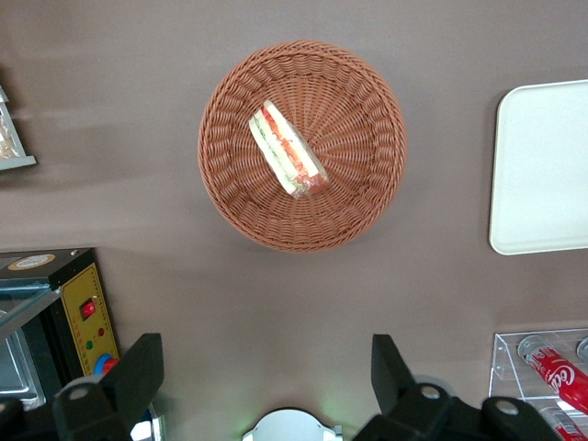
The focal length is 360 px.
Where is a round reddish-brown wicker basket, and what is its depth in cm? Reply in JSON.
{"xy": [363, 201], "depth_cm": 54.8}
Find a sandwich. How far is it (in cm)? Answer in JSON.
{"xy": [288, 152], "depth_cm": 45.4}
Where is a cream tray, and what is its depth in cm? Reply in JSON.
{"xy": [543, 164], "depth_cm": 55.6}
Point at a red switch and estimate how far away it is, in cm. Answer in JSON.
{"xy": [84, 311], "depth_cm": 56.0}
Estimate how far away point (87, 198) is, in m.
0.581
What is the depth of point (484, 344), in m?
0.657
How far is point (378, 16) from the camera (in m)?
0.498
